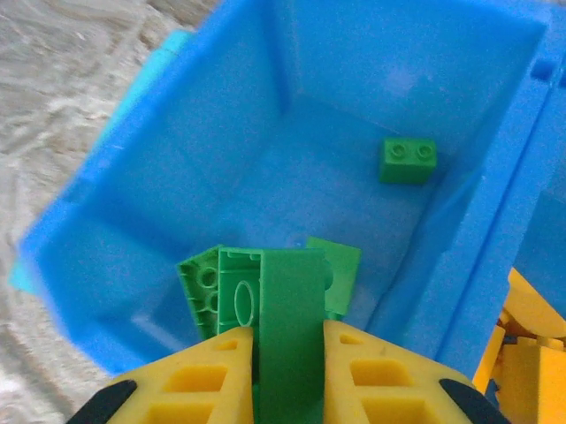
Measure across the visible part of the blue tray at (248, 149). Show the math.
True size ≈ 17.2 cm
Edges: (69, 185), (512, 188)
Size in the image = √((512 − 69)² + (188 − 185)²) = 443 px
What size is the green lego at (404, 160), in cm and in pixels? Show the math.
True size ≈ 3.4 cm
Edges: (381, 159), (436, 162)
Size in the image = √((436 − 381)² + (162 − 159)²) = 55 px
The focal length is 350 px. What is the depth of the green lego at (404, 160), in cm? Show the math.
Depth = focal length × true size ÷ size in the image = 350 × 3.4 ÷ 55 = 21.6 cm
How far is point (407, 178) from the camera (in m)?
0.233
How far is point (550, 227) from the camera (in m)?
0.221
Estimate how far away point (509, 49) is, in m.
0.158
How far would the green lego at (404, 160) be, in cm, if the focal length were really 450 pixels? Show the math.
Depth = focal length × true size ÷ size in the image = 450 × 3.4 ÷ 55 = 27.8 cm
